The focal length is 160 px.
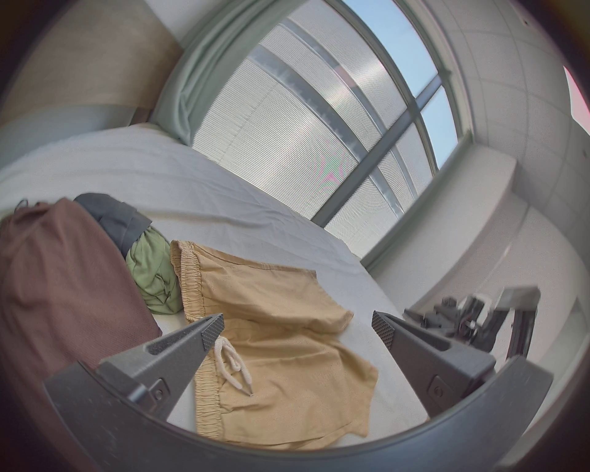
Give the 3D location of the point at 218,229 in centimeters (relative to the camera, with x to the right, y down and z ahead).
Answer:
(-21.1, -2.0, 41.4)

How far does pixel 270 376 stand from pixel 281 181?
48.85 inches

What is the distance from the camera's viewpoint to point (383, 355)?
1.383ft

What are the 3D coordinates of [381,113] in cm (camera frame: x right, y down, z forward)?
(79.8, -113.9, 112.5)

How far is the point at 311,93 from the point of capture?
2.966ft

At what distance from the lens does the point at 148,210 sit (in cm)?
26.4

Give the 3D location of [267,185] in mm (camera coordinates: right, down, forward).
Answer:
(-217, -409, 1224)

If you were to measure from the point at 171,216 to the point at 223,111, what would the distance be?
906 mm

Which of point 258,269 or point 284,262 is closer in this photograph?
point 258,269

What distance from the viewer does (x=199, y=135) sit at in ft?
2.72

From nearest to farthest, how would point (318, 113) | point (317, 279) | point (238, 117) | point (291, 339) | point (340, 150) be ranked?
point (291, 339), point (317, 279), point (238, 117), point (318, 113), point (340, 150)

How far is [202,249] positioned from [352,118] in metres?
1.47

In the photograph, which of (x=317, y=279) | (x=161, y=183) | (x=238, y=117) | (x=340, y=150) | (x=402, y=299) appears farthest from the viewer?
(x=402, y=299)

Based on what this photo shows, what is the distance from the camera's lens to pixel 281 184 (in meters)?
1.26

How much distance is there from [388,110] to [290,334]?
6.081 ft

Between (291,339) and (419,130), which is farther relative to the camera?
(419,130)

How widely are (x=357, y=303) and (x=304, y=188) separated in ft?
3.37

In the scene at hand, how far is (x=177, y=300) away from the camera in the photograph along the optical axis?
18.9 centimetres

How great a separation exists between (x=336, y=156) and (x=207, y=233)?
1.27 m

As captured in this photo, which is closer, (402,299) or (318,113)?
(318,113)

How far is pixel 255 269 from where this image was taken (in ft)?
1.27

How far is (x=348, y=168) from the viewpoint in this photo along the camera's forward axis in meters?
1.39

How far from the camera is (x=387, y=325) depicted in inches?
2.83
